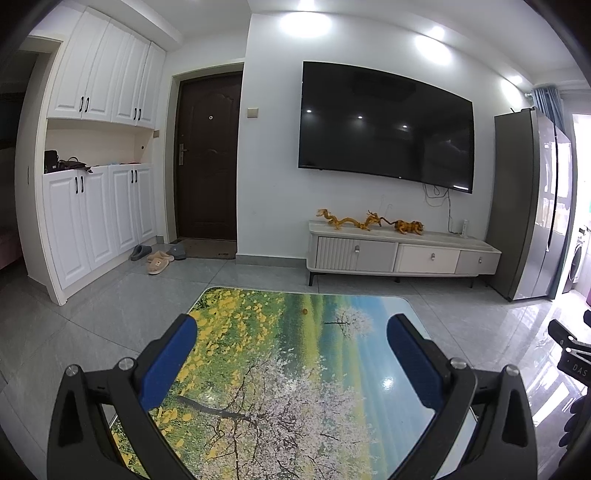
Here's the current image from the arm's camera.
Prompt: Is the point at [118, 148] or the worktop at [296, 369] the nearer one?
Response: That's the worktop at [296, 369].

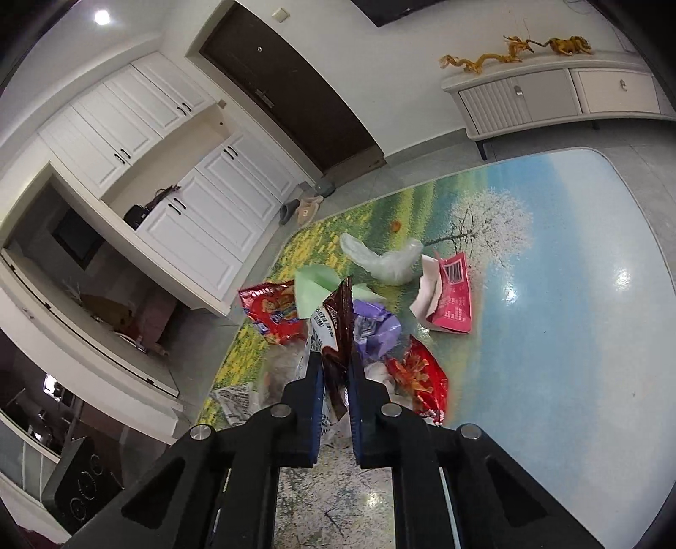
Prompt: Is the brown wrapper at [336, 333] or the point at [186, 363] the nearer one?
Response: That's the brown wrapper at [336, 333].

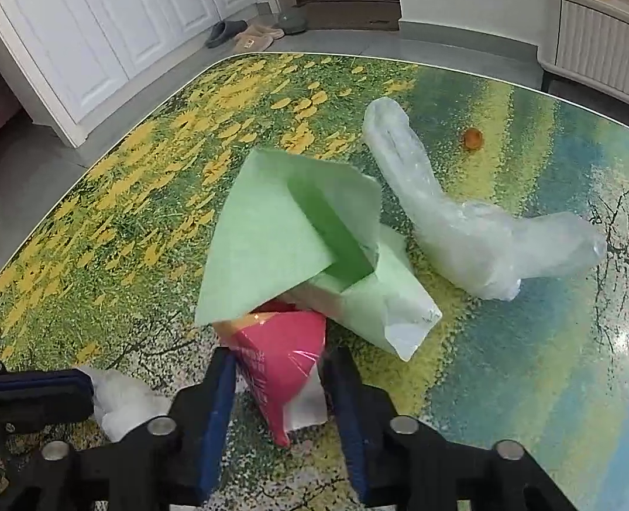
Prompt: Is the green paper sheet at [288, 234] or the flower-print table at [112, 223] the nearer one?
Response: That's the green paper sheet.

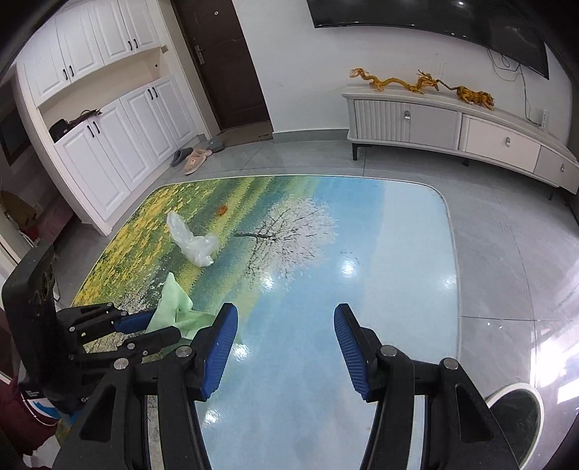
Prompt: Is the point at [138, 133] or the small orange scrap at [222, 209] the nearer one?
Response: That's the small orange scrap at [222, 209].

